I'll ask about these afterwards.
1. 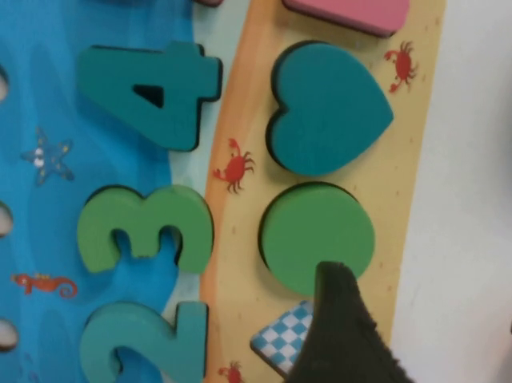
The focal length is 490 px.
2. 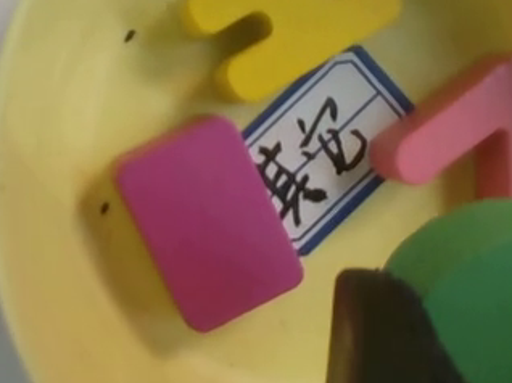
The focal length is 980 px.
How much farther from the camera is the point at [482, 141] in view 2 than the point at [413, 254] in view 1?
3.6 centimetres

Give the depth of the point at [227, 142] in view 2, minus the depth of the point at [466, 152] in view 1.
2.3 centimetres

